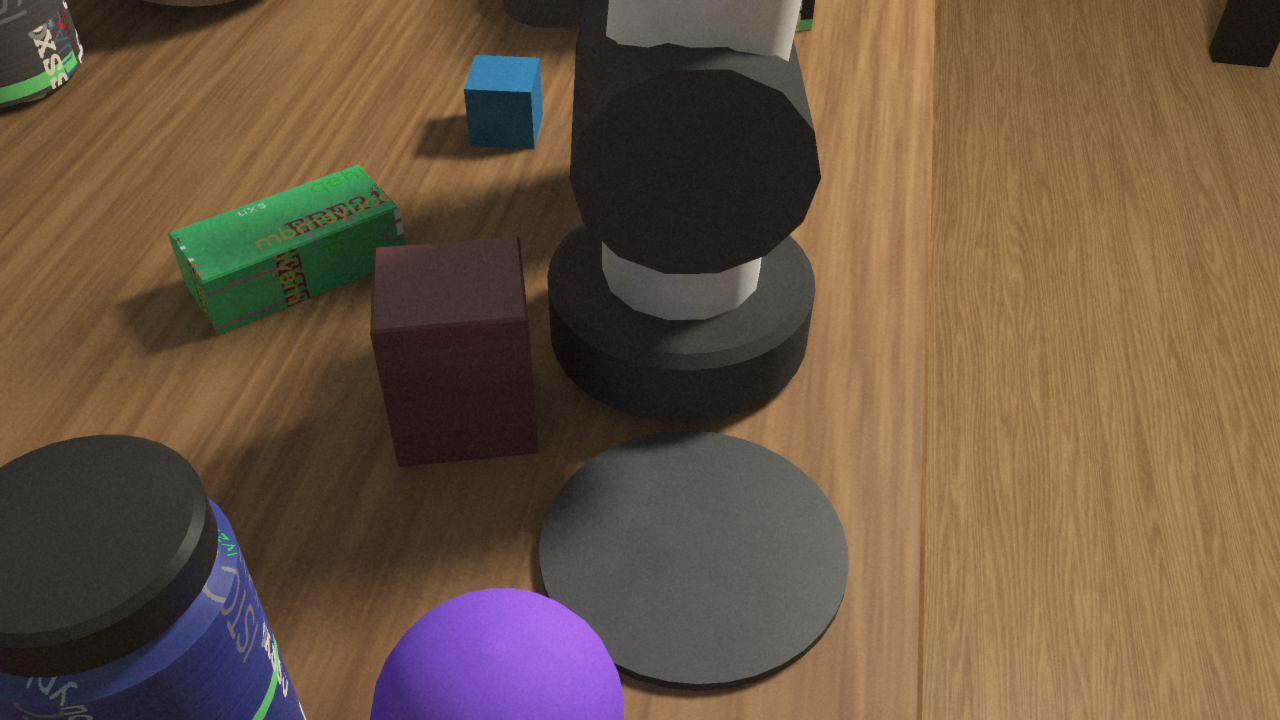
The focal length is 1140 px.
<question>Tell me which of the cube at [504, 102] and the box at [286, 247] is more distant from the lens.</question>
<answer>The cube</answer>
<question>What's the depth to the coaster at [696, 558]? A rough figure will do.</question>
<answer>Around 375 mm</answer>
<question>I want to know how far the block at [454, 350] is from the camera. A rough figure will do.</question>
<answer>Around 371 mm</answer>
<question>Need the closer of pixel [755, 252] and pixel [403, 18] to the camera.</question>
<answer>Pixel [755, 252]</answer>
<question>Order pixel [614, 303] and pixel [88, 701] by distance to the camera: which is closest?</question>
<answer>Pixel [88, 701]</answer>
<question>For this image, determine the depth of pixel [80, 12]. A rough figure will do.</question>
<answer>Around 643 mm</answer>
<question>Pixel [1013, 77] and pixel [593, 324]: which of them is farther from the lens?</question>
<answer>Pixel [1013, 77]</answer>
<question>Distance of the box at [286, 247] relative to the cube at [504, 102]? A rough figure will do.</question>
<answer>Around 136 mm</answer>
